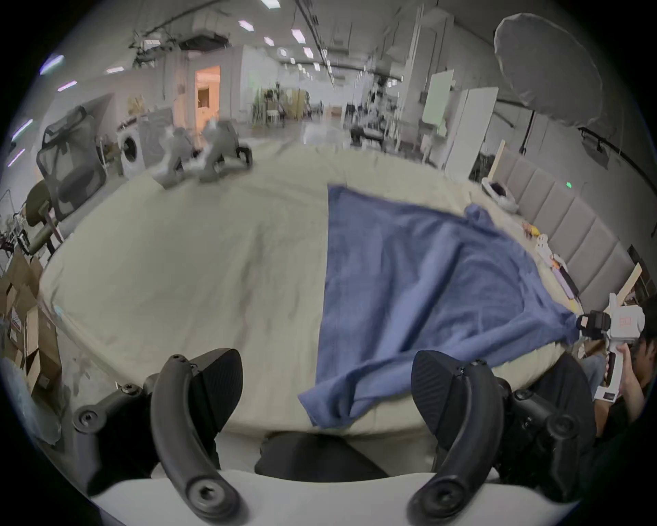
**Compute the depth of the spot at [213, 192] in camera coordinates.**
41.4 centimetres

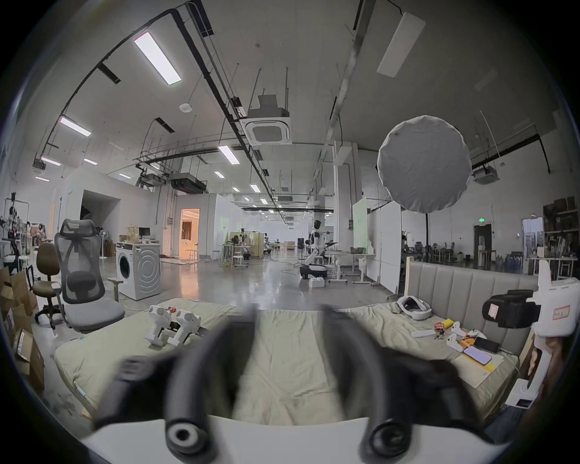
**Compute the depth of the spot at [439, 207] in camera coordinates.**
109.5 centimetres

